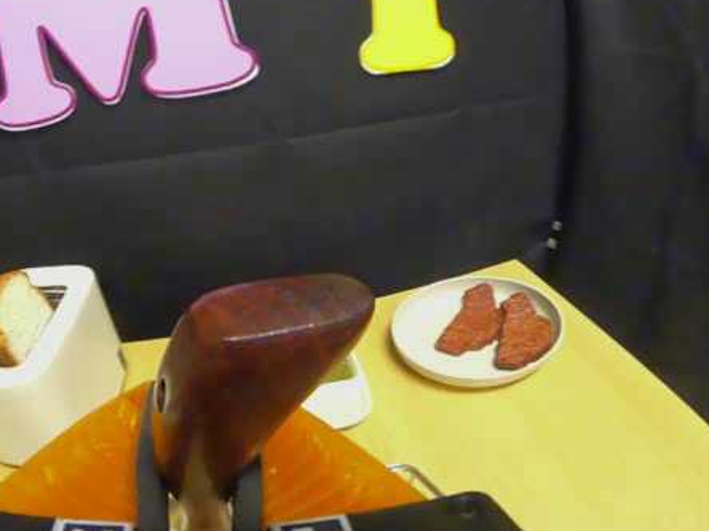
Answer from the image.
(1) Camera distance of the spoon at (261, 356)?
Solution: Estimated at 7.2 cm.
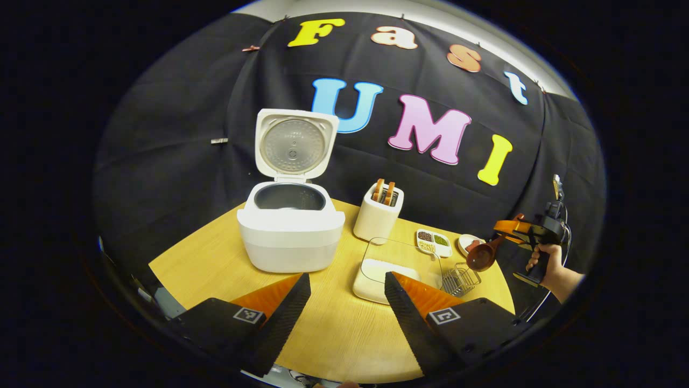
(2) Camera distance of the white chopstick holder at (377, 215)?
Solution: Estimated at 51.4 cm.
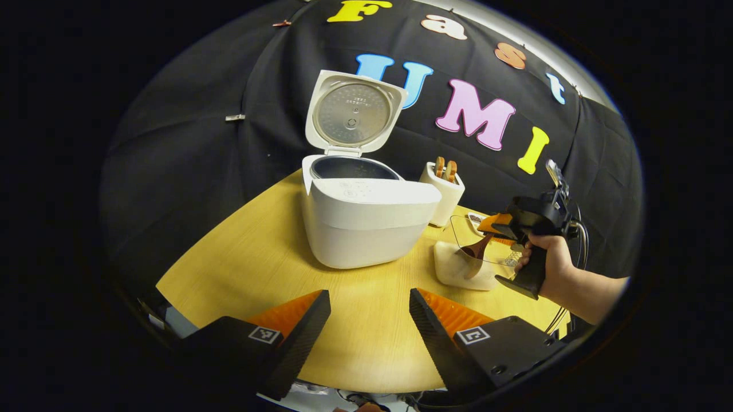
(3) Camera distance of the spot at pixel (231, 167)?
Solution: Estimated at 67.6 cm.
